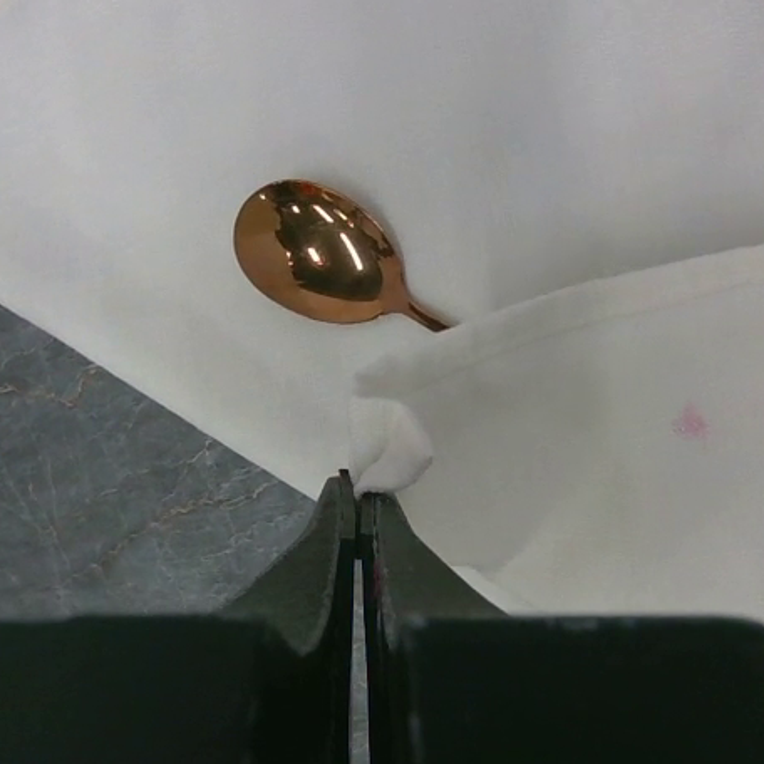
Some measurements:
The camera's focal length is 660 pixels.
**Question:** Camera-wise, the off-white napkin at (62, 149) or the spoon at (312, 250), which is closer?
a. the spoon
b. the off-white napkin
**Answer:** a. the spoon

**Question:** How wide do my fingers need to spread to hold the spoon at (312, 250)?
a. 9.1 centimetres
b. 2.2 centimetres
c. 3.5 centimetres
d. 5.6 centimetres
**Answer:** c. 3.5 centimetres

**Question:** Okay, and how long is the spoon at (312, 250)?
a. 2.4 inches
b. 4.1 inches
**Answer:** a. 2.4 inches

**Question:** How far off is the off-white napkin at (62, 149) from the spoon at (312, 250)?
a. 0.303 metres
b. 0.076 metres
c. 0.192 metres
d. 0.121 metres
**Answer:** d. 0.121 metres

